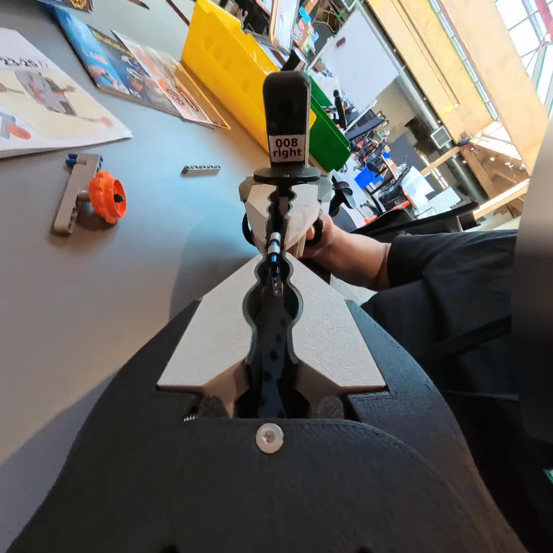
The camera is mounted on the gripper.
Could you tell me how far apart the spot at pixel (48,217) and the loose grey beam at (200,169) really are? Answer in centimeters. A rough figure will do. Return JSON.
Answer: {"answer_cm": 19}
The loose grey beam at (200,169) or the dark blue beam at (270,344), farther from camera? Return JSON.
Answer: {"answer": "loose grey beam"}
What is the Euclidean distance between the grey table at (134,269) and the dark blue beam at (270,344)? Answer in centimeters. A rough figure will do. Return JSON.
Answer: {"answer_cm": 14}
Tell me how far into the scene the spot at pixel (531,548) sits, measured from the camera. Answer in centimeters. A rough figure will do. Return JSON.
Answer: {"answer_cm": 15}
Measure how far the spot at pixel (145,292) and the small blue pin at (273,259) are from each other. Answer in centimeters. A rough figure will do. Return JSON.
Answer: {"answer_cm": 12}
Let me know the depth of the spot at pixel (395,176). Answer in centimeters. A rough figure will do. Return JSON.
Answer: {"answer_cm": 471}
